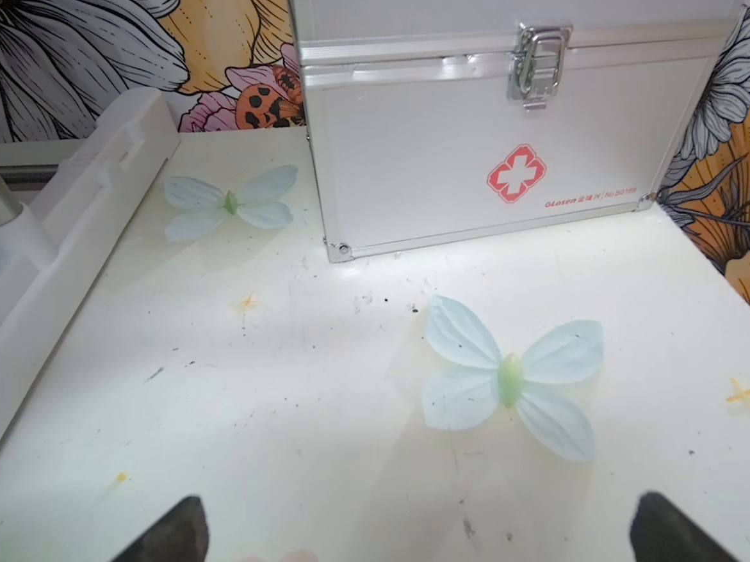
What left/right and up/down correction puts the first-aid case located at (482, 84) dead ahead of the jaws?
0.032 metres right, then 0.066 metres up
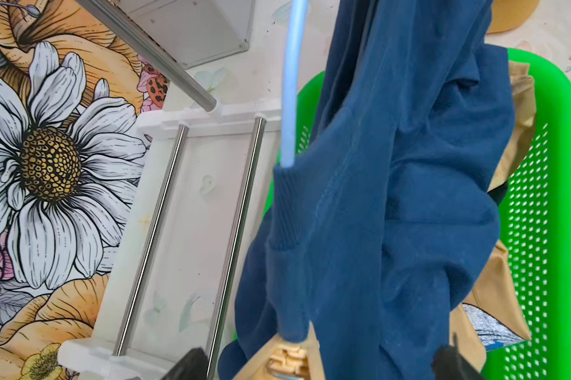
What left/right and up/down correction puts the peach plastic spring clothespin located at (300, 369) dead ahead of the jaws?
0.009 metres left, then 0.006 metres down
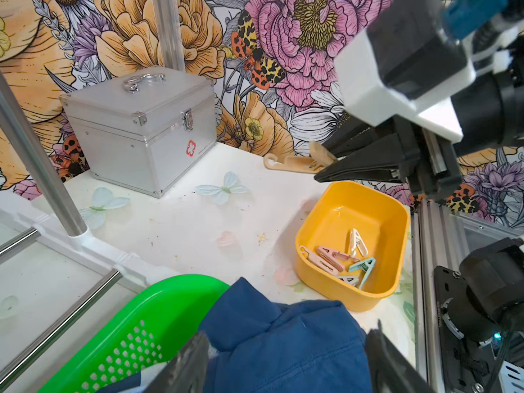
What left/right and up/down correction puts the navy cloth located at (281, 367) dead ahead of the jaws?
0.007 metres left, then 0.097 metres down
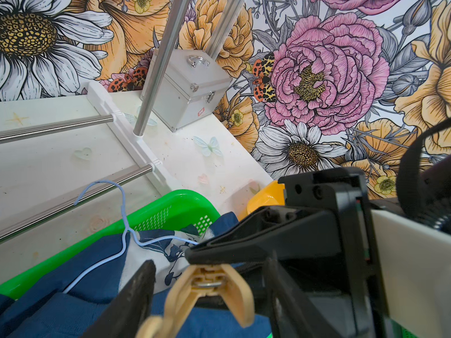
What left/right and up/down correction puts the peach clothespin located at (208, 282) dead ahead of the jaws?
0.002 metres left, then 0.008 metres down
